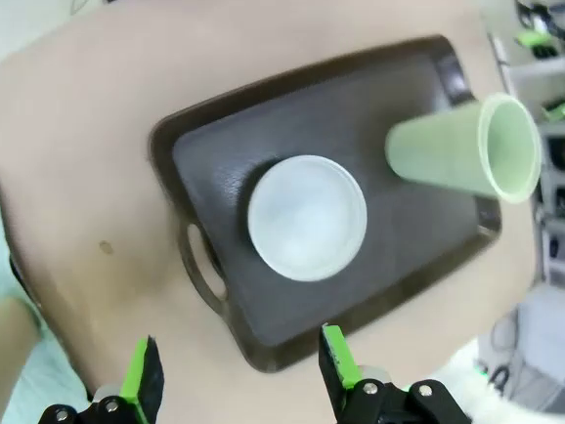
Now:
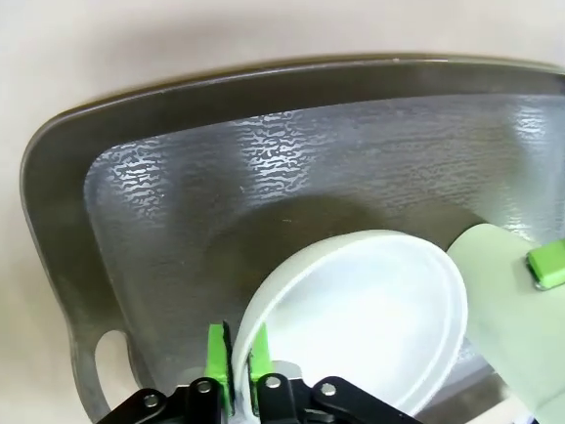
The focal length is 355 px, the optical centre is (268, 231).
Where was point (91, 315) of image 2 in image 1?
[183, 213]
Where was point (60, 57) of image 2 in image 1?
[152, 101]
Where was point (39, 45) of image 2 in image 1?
[140, 97]
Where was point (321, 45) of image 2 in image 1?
[263, 76]
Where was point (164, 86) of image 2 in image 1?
[206, 102]
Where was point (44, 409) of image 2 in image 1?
[148, 308]
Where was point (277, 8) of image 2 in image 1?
[240, 65]
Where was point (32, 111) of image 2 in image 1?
[142, 126]
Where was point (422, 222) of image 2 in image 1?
[338, 145]
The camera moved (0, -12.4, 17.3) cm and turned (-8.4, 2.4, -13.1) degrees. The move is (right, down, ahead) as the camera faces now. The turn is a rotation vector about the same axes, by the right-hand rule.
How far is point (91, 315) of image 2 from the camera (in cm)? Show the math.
In image 1: (183, 213)
Lens distortion: too large to triangulate
Depth by eye ≈ 14.8 cm
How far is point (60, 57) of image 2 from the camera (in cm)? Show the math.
In image 1: (152, 101)
Lens distortion: too large to triangulate
Depth by eye ≈ 12.2 cm
